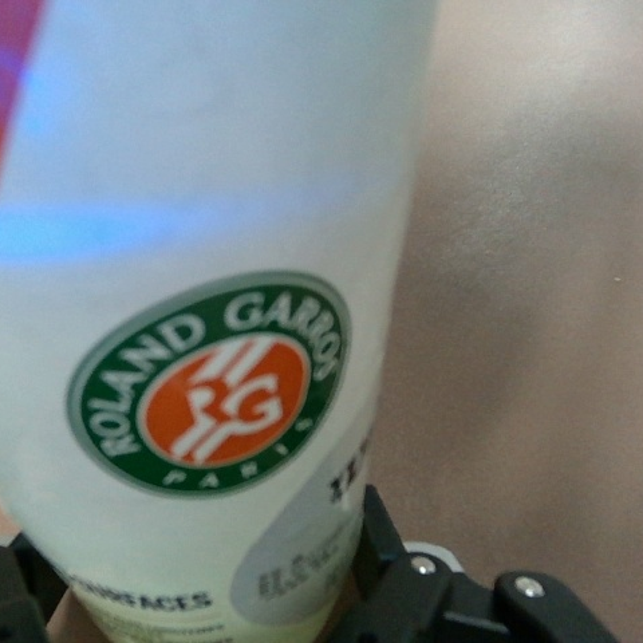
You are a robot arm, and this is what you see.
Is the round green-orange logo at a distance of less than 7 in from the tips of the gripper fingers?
Yes.

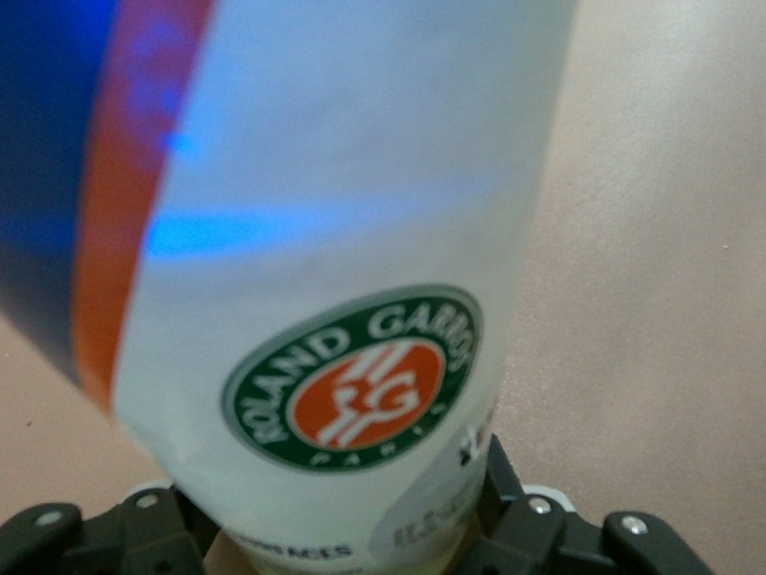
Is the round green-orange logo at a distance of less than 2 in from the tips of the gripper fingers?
No.

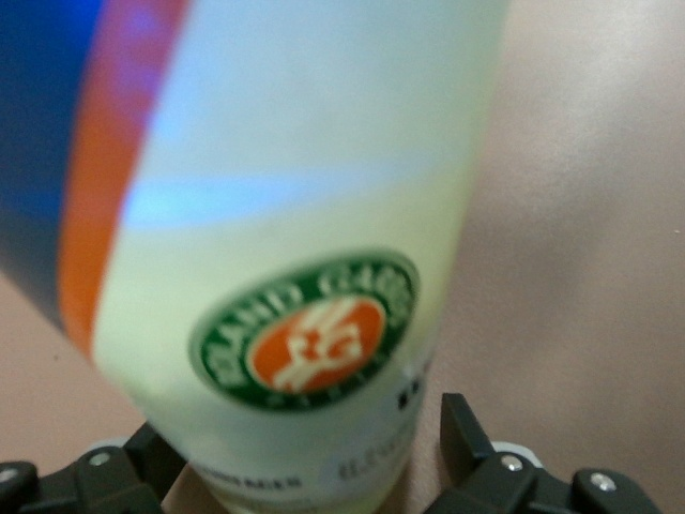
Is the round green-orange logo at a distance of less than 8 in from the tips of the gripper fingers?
Yes.

